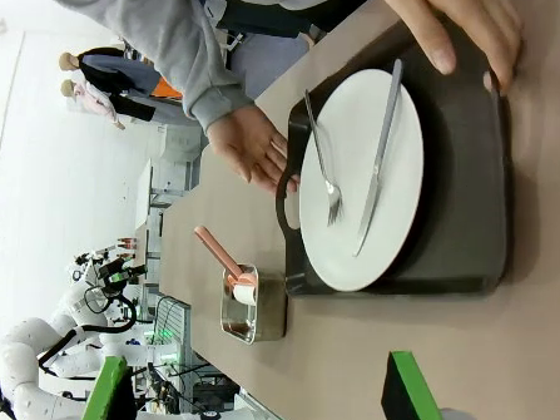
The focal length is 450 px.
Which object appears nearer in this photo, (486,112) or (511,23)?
(511,23)

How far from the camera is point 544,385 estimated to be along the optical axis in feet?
0.921

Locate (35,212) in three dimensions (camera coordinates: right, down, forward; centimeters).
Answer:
(-295.8, -1.1, 497.4)

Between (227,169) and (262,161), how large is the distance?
1.454 ft

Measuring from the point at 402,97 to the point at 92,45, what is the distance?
6.070 meters

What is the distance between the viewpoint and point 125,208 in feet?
18.020

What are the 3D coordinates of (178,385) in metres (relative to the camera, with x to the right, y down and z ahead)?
(-0.509, 0.876, 2.123)

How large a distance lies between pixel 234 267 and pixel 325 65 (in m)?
0.356

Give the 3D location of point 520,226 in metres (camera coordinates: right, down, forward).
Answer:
(0.191, 0.010, 0.326)

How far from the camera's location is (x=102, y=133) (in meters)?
5.421

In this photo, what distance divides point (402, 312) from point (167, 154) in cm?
564.6

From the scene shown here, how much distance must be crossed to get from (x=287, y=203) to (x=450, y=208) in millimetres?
359

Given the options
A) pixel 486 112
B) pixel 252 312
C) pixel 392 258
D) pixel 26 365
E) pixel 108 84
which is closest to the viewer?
pixel 486 112

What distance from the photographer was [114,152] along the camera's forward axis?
548.4 cm

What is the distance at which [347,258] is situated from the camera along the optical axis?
1.723 feet

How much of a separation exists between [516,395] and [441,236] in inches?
6.41

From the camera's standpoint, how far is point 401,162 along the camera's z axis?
0.450m

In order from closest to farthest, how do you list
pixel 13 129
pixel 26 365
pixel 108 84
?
pixel 26 365
pixel 108 84
pixel 13 129

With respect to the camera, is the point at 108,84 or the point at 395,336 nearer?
the point at 395,336

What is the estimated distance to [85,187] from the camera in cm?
528.1

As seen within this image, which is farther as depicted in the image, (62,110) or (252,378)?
(62,110)

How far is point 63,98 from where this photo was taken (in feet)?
17.081

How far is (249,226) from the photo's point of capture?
906mm
